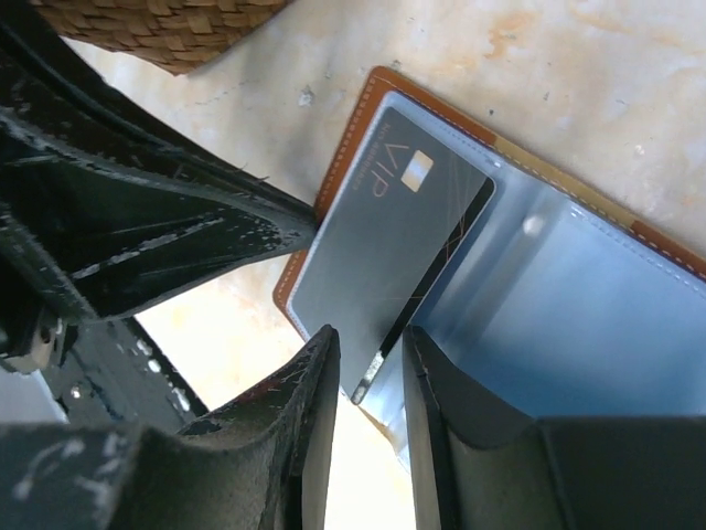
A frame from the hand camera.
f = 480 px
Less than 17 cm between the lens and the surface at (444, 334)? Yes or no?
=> Yes
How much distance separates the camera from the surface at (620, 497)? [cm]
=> 2.9 cm
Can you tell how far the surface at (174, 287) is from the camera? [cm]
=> 17.1 cm
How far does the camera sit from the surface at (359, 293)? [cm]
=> 15.9 cm
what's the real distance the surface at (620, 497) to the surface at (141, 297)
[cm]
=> 16.6 cm
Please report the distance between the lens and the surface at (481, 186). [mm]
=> 126 mm
